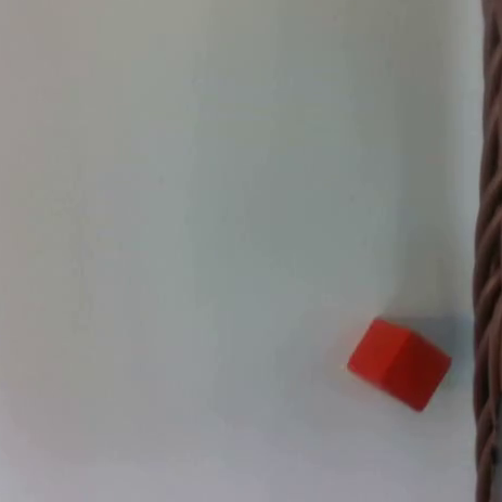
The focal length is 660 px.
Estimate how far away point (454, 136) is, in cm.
34.4
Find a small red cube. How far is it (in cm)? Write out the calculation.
Position in the image: (397, 363)
Opposite edges: (361, 338), (439, 385)
Apparent span = √((439 − 361)² + (385 − 338)²) = 91 px
True span ≈ 4.2 cm
Distance from the camera = focal length × true span ÷ apparent span = 660 × 4.2 ÷ 91 = 30.5 cm
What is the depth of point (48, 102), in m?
0.258
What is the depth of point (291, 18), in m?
0.299
